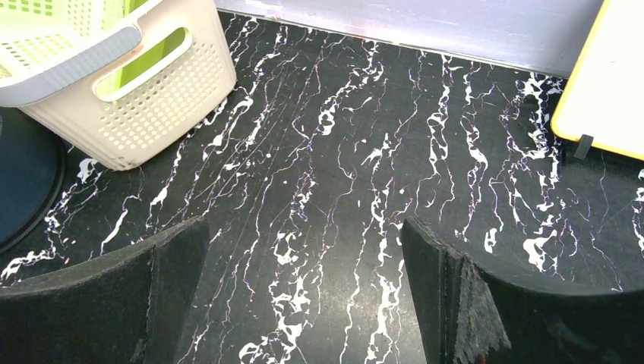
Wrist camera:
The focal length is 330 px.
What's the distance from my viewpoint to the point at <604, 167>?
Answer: 43.9cm.
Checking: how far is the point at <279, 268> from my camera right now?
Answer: 39.8cm.
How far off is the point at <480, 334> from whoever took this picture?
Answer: 8.0cm.
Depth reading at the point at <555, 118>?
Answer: 42.9cm.
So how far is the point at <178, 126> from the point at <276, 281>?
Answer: 24.9cm.
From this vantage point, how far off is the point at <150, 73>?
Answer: 35.8cm.
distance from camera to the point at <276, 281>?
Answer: 39.2cm.
